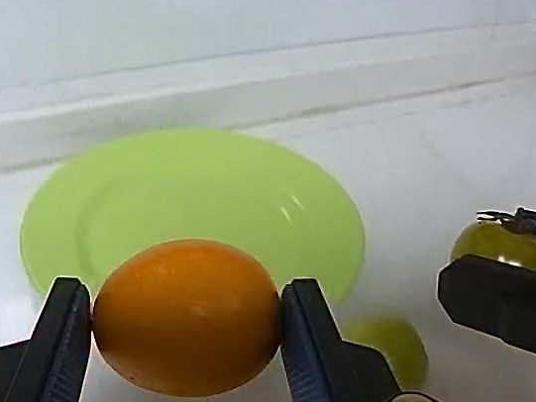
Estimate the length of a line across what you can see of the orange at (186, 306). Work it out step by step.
True size ≈ 3.1 cm
Edge pixels: (186, 239), (186, 397)
Size in the image = 397 - 239 = 158 px
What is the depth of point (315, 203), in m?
0.412
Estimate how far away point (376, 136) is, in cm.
51.8
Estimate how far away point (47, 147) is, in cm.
47.4
